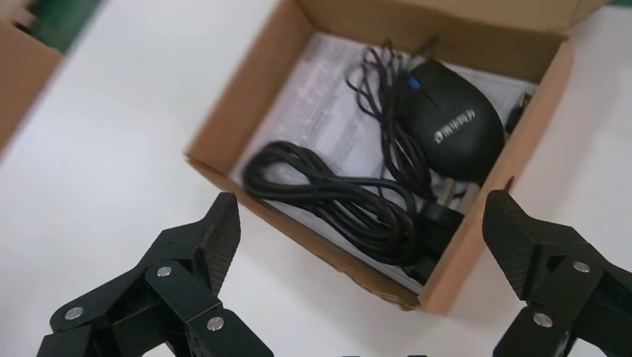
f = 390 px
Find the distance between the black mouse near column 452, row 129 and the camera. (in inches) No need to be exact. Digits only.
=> 9
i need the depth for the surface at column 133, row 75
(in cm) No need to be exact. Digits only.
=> 51
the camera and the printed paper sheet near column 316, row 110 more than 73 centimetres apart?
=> No
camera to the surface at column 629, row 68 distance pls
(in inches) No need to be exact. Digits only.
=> 9
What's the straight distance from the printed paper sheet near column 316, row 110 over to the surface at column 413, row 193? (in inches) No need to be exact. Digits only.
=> 5
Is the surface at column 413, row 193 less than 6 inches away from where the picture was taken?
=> No
